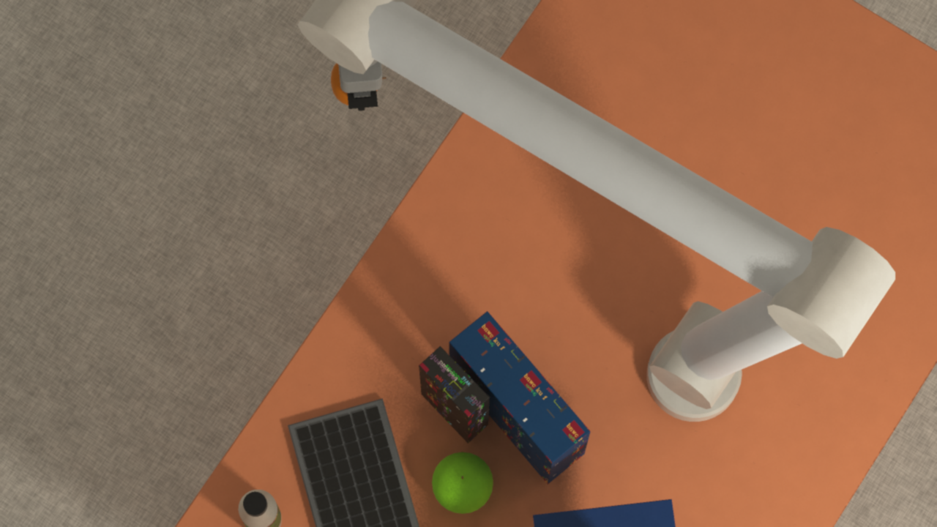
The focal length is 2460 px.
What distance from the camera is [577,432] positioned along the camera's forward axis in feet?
10.130

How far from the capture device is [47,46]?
4.039m

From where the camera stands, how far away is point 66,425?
3881 mm

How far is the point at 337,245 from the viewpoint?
395.5cm

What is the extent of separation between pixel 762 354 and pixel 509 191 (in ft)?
2.011

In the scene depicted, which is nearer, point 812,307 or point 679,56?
point 812,307

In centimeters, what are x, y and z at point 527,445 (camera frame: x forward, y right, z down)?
(315.1, 7.5, 23.3)

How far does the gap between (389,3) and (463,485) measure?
28.27 inches

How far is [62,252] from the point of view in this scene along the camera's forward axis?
3.952 metres

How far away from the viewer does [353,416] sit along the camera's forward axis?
3.242 metres

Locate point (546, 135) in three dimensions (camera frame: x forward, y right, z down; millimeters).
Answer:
(2659, 84, -138)

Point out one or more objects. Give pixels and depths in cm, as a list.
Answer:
- bottle (259,509): 309.3 cm

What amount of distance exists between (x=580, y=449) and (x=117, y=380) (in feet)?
3.307

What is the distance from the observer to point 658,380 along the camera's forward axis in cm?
323.6

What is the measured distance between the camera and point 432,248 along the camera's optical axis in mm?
3317

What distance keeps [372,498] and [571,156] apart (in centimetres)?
74.3

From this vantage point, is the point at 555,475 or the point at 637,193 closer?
the point at 637,193
